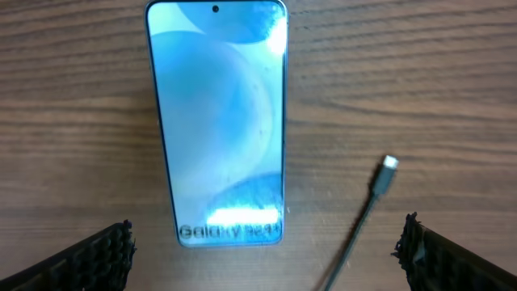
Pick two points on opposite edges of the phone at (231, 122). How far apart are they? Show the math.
True size ≈ 7.5 cm
Opposite edges: (159, 123), (284, 122)
Apparent size = √((284 - 159)² + (123 - 122)²) = 125 px
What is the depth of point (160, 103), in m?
0.153
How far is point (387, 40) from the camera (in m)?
0.156
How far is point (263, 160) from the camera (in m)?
0.167
